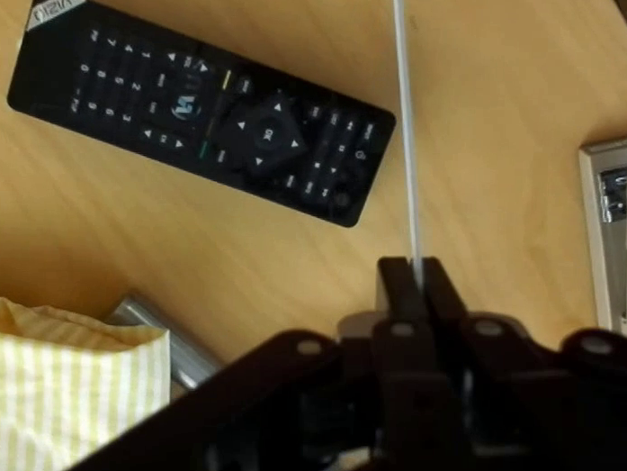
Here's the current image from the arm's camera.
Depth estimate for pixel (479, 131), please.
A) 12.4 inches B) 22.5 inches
A

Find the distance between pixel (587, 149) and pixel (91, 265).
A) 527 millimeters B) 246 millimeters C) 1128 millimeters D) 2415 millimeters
B

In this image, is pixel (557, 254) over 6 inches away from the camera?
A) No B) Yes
B

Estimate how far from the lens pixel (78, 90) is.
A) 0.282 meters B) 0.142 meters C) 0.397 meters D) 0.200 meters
A

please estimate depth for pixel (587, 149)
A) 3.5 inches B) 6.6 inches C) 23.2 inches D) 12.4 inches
D

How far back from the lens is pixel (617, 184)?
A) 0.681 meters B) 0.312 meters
B

